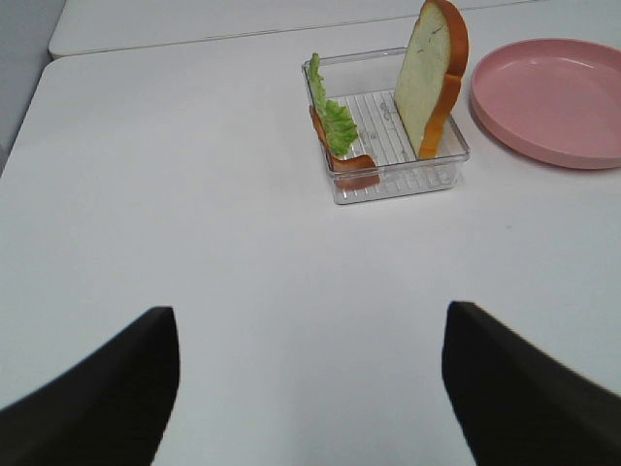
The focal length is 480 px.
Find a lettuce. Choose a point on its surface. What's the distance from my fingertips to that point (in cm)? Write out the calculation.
Where the fingertips would meet: at (308, 337), depth ≈ 12.1 cm
Lettuce: at (340, 126), depth ≈ 54.6 cm
Forward = object depth − fingertip depth = 54.6 − 12.1 = 42.5 cm
Right of the fingertips ≈ 3.6 cm
Down from the fingertips ≈ -12.9 cm
Distance = √(forward² + right² + down²) = √(42.5² + 3.6² + (-12.9)²) = 44.6 cm
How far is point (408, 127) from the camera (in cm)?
52.9
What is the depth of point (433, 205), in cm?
46.8
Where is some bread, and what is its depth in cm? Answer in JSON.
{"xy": [437, 55], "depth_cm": 44.8}
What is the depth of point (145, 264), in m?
0.436
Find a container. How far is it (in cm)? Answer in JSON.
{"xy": [359, 80], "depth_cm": 57.7}
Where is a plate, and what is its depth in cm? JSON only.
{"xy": [546, 94], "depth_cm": 56.1}
